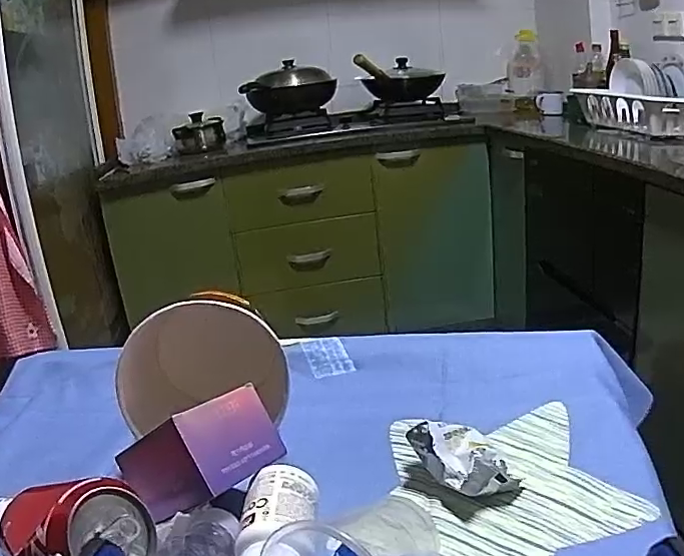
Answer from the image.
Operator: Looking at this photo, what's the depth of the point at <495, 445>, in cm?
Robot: Close to 44.3 cm.
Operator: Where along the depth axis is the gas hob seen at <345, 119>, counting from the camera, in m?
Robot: Estimated at 2.063 m.
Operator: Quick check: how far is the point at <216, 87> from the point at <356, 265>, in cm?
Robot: Roughly 92.2 cm.
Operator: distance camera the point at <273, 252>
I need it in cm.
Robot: Maybe 198.7 cm.
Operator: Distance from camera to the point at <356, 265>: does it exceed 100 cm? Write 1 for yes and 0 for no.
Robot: 1
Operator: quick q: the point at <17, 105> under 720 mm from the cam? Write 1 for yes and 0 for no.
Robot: 0
